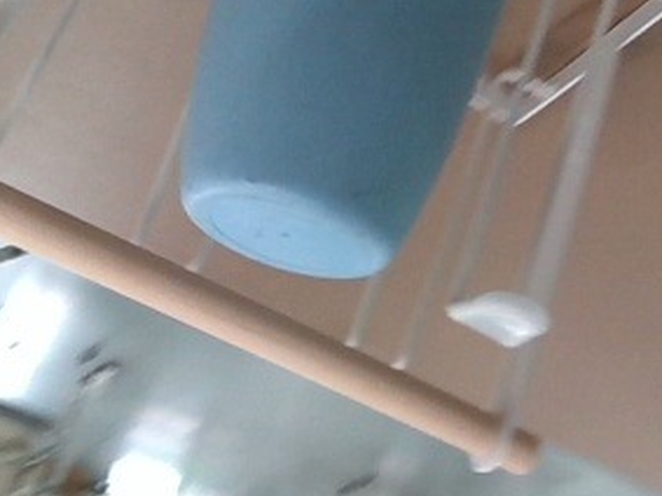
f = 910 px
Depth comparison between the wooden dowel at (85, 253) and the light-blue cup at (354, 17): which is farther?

the wooden dowel

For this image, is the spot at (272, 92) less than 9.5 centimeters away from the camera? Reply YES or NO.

NO

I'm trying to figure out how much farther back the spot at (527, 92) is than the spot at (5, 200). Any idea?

roughly 14.0 centimeters

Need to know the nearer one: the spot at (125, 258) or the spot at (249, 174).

the spot at (249, 174)

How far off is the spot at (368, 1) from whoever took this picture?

roughly 20.8 centimeters

